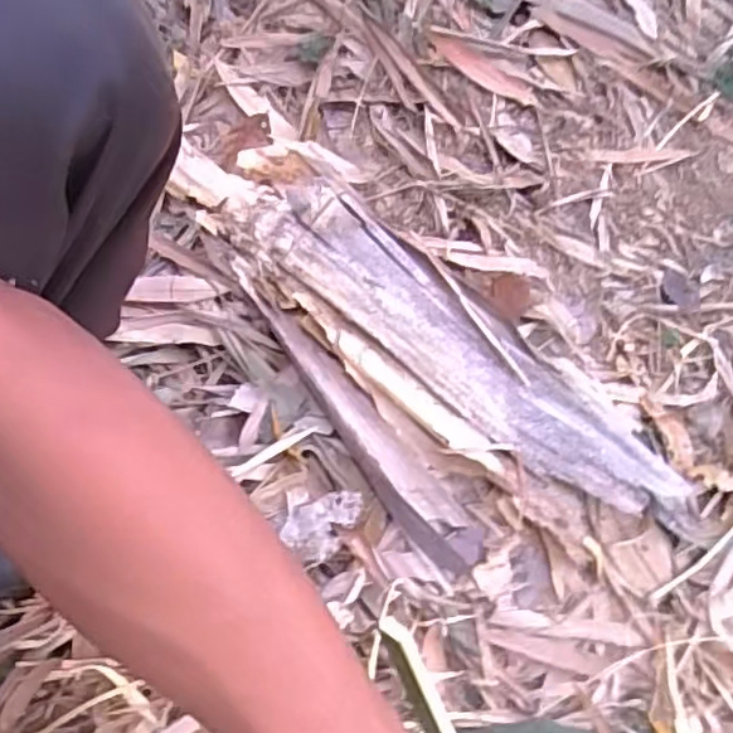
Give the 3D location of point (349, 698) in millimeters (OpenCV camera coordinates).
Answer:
(-6, 123, 281)

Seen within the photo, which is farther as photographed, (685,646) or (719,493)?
(719,493)

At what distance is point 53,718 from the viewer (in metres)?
0.477

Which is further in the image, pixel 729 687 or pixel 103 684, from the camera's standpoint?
pixel 729 687

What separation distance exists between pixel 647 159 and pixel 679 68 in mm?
149

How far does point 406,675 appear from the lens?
0.365m

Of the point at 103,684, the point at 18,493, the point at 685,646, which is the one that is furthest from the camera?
the point at 685,646

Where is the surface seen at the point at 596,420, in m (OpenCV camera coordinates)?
(0.206, 0.048, 0.681)

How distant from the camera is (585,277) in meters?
0.823

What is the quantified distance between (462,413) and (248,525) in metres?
0.425

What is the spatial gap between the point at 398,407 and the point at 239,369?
0.481ft

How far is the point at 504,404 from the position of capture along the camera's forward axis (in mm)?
693

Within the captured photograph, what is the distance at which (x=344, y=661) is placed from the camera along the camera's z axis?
0.286 m

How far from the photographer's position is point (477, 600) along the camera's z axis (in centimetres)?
64.3

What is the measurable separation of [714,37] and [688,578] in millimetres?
692

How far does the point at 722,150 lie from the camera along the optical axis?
3.048 feet

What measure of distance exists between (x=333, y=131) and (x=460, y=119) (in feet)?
0.498

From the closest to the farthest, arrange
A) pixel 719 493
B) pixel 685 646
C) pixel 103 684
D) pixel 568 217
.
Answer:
pixel 103 684
pixel 685 646
pixel 719 493
pixel 568 217

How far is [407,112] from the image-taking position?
0.841 m

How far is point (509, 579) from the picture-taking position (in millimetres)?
660

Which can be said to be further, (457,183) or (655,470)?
(457,183)

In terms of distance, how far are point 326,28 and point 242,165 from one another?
0.754 ft

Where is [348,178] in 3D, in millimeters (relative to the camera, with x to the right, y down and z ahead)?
(-19, -193, 779)
